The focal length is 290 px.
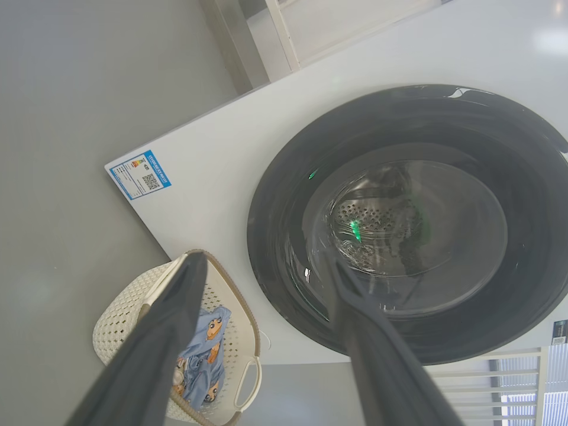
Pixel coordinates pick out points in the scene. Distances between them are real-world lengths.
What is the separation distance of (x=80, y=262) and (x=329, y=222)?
0.394m

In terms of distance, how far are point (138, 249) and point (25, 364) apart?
9.21 inches

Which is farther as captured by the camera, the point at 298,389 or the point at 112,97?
the point at 298,389

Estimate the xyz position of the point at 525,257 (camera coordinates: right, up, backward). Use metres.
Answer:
(0.345, -0.063, -0.431)

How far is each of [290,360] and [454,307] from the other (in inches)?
15.26

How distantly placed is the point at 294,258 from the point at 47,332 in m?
0.359

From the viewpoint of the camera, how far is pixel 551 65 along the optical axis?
31.5cm

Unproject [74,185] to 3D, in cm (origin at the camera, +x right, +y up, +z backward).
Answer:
(-33.5, 4.4, -45.0)

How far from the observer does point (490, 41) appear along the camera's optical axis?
1.022 ft

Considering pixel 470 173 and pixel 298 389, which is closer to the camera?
pixel 470 173

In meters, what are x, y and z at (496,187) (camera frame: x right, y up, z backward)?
(0.280, 0.034, -0.398)

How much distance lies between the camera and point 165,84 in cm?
71.5

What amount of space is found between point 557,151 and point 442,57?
0.171 meters

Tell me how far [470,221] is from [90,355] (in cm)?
59.9

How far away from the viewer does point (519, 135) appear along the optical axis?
1.113ft

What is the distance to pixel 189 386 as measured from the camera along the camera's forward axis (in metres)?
0.495

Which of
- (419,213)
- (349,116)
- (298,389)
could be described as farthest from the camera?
(298,389)

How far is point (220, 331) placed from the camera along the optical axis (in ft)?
1.730

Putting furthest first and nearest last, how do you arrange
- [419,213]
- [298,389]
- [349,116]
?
[298,389]
[419,213]
[349,116]

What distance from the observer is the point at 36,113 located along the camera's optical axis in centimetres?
41.4

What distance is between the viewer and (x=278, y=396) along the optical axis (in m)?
0.911

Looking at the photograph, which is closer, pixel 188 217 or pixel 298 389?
pixel 188 217

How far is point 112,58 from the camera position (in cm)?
57.5
